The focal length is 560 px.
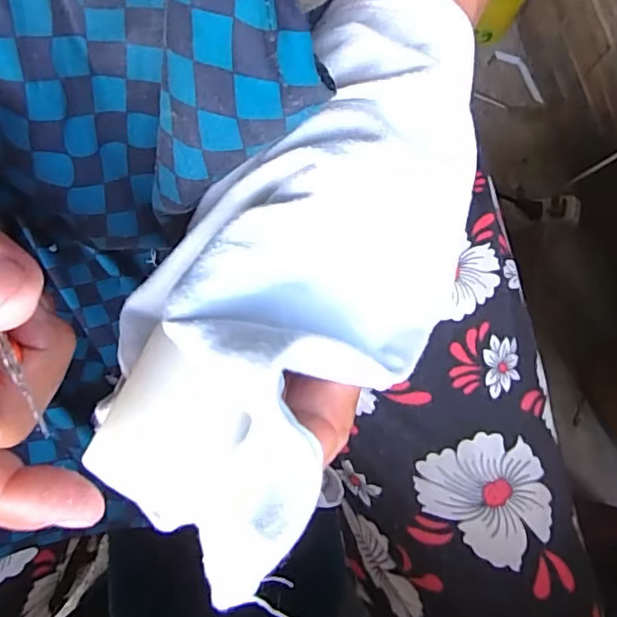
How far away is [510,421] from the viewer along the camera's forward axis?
10.78 inches

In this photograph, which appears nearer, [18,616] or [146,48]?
[146,48]

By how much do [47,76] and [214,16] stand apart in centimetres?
7.5

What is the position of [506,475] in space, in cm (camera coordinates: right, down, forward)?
(9.2, 7.7, 26.5)

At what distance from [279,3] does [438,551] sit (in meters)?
0.240

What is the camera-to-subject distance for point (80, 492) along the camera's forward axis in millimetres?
144

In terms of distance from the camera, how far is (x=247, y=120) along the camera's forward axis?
0.142 m

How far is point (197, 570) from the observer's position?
627mm

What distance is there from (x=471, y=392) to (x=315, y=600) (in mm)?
480

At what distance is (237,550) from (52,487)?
4.9cm

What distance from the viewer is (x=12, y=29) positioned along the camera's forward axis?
158mm

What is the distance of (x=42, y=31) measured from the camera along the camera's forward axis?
0.165 m

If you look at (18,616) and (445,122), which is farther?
(18,616)

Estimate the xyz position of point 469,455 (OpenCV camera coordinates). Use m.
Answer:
(0.075, 0.069, 0.266)

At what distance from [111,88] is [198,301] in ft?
0.329

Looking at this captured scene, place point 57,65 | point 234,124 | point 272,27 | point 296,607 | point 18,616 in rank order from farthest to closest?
point 296,607, point 18,616, point 57,65, point 234,124, point 272,27

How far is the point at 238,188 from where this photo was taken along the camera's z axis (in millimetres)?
158

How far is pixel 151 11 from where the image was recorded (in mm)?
174

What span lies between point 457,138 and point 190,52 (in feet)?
0.295

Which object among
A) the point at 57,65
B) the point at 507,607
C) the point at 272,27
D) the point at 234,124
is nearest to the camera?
the point at 272,27

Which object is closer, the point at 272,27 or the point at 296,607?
the point at 272,27

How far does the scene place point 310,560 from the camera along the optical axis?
2.205 ft

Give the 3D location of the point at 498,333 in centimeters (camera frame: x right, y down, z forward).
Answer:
(9.7, 1.3, 29.0)
